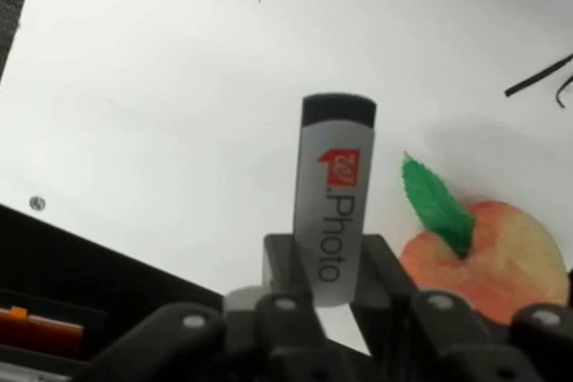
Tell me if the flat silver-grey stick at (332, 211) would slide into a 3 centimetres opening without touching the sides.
Yes.
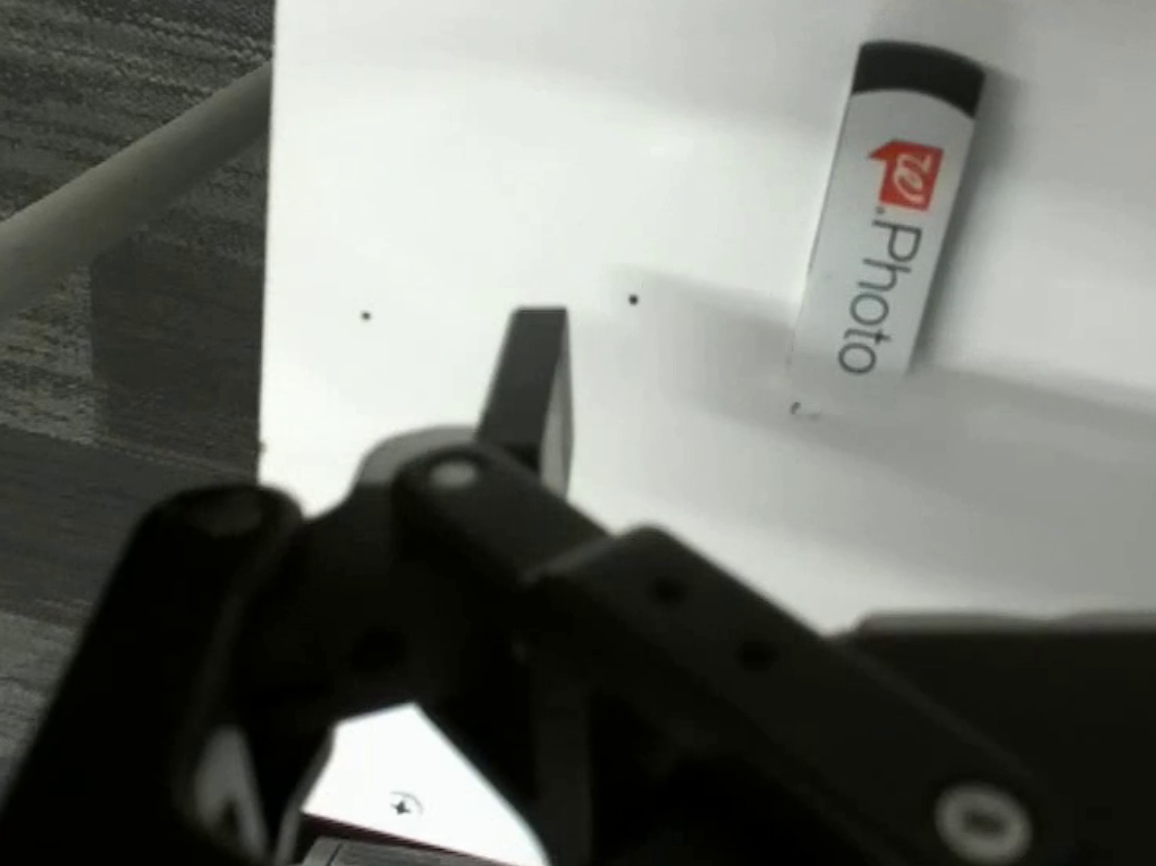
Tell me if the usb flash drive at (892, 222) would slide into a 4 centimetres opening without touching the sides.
Yes.
